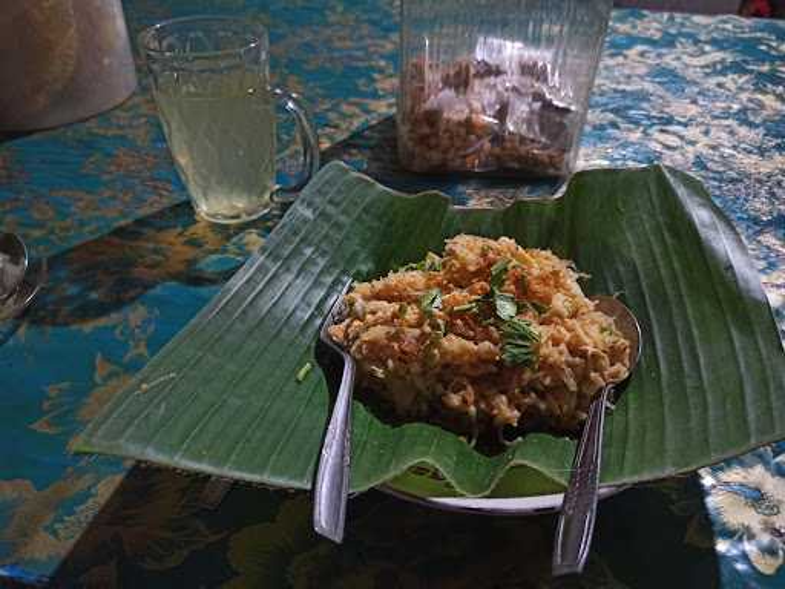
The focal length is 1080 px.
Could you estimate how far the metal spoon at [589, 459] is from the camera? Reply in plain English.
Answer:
The metal spoon at [589, 459] sits 55.8 cm from the camera.
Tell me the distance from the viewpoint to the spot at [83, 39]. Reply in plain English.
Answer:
Judging by eye, the spot at [83, 39] is 98.1 cm from the camera.
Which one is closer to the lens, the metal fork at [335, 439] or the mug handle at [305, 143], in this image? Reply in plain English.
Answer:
Looking at the metal fork at [335, 439] and the mug handle at [305, 143], what sits nearer the lens is the metal fork.
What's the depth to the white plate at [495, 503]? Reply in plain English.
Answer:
The camera's distance to the white plate at [495, 503] comes out to 53.7 cm.
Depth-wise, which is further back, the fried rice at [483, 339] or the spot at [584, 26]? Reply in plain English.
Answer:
Of the fried rice at [483, 339] and the spot at [584, 26], the camera is farther from the spot at [584, 26].
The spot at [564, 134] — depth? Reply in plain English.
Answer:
The camera is separated from the spot at [564, 134] by 95.7 cm.
